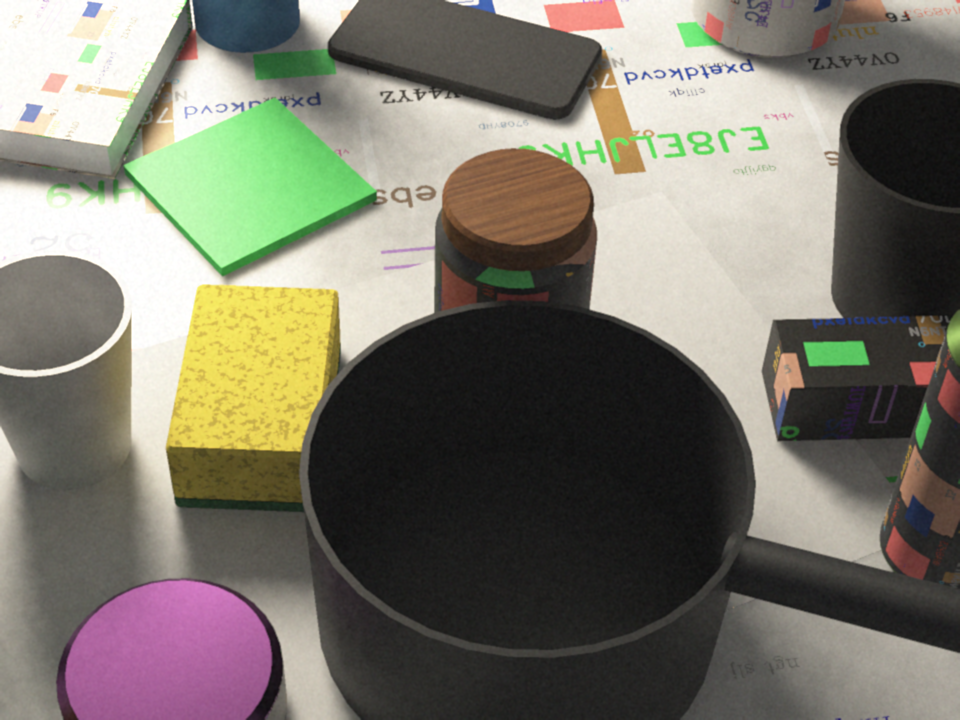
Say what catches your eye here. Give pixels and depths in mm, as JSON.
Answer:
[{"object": "pot", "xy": [549, 524], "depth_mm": 732}, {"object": "phone", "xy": [469, 53], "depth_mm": 944}]

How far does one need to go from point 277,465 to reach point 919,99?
345 mm

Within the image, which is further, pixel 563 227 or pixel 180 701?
pixel 563 227

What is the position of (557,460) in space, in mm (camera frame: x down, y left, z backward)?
(44, -34, -756)

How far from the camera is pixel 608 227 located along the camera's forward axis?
864mm

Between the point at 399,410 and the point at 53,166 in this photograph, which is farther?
the point at 53,166

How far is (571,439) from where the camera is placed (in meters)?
0.746

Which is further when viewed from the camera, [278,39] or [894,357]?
[278,39]

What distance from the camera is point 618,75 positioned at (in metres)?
0.948

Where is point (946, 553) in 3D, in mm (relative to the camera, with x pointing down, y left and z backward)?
(78, -189, -691)

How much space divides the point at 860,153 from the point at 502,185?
0.644 feet

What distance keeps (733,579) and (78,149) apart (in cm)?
43.3

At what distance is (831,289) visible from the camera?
83.5cm

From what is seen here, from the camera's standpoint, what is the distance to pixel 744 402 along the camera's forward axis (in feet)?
2.583

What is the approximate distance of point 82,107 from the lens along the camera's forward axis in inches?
34.70

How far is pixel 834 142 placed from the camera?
0.914m

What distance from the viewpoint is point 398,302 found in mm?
824

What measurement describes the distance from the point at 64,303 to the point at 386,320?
0.515 feet
